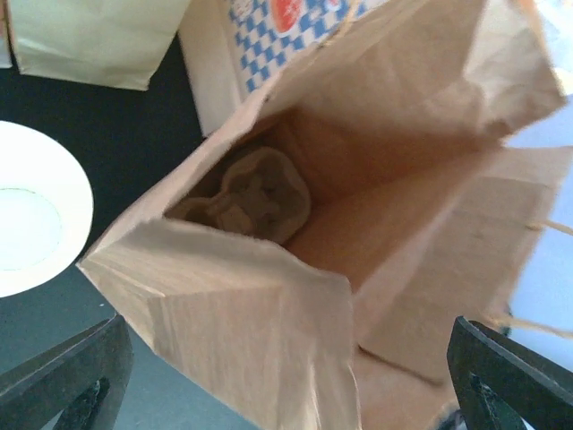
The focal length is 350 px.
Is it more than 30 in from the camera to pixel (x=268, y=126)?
No
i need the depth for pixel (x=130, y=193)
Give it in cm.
36.2 cm
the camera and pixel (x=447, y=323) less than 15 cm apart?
No
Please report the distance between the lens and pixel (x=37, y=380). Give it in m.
0.061 m
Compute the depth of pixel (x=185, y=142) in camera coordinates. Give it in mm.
402 mm
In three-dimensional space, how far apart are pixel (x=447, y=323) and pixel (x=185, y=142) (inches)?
12.9 in
